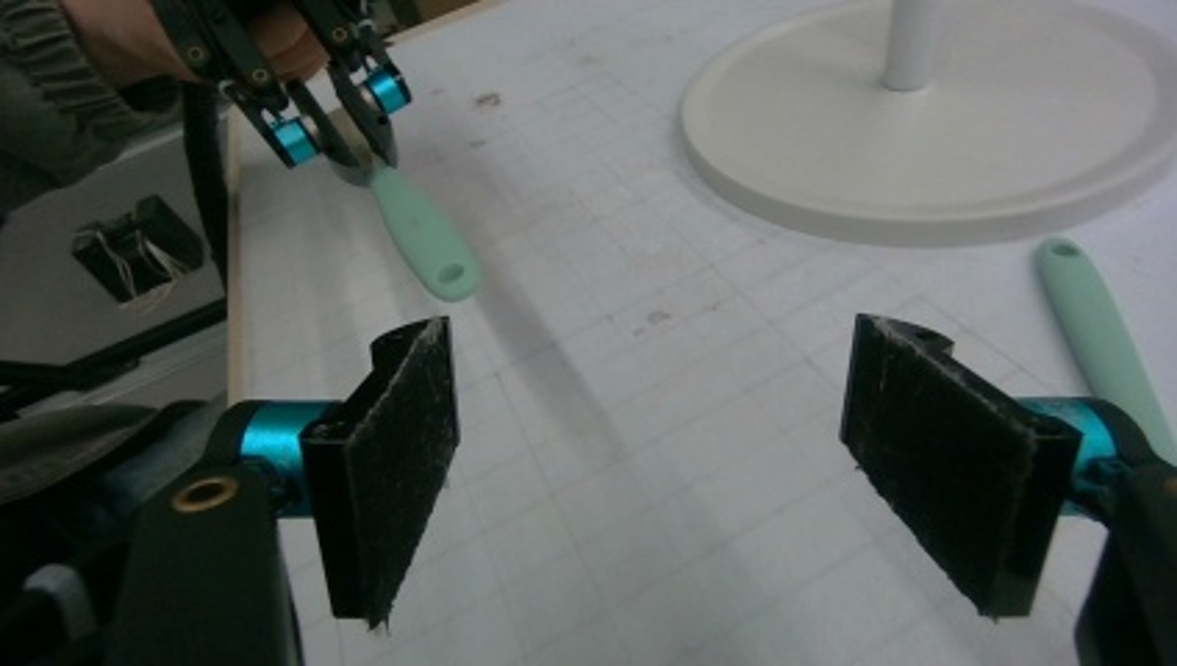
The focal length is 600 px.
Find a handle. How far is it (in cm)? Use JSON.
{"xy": [1084, 309], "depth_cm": 18.1}
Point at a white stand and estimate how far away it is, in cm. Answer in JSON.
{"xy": [978, 131], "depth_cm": 24.1}
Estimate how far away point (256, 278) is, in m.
0.311
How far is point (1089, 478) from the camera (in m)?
0.066
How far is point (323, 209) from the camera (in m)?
0.345
